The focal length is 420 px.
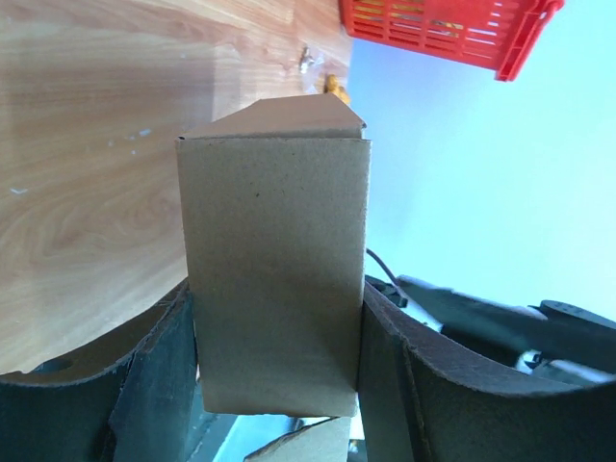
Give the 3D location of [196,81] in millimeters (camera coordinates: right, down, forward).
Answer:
(-69, -92, 252)

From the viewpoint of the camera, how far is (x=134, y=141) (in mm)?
206

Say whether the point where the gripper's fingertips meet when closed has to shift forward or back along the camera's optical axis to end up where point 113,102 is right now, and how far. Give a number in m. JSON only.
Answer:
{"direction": "forward", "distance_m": 0.037}

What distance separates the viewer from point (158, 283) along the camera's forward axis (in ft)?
0.835

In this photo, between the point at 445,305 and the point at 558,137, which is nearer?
the point at 445,305

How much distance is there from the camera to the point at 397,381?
0.289ft

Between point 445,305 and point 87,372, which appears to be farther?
point 445,305

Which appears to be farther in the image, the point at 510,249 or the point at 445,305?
the point at 510,249

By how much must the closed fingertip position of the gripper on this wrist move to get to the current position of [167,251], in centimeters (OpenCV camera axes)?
(-7.7, -0.6, 10.9)

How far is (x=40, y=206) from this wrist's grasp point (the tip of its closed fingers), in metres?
0.099

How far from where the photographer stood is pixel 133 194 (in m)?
0.213

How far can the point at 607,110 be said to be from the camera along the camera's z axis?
69.1cm

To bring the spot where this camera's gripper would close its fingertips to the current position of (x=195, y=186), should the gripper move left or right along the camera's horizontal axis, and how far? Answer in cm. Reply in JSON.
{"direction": "left", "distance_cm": 1.8}

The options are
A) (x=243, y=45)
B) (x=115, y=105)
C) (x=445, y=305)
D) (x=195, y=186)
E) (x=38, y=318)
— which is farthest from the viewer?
(x=243, y=45)

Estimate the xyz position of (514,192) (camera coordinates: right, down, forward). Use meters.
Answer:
(0.368, -0.070, 0.768)

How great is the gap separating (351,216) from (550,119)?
2.430ft

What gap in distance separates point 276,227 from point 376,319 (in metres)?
0.035

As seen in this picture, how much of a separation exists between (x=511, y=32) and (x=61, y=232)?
53.4 centimetres

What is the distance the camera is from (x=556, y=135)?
0.720 meters

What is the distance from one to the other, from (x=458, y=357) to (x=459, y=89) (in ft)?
2.428

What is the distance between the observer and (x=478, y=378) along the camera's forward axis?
0.067m

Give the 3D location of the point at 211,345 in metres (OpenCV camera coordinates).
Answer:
(-0.029, 0.034, 0.123)

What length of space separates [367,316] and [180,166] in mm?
65

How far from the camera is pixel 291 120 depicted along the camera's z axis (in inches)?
5.00

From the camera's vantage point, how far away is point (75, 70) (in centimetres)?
16.1

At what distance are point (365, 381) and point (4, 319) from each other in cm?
13.5

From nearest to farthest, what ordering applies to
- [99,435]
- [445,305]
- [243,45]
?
[99,435] → [445,305] → [243,45]
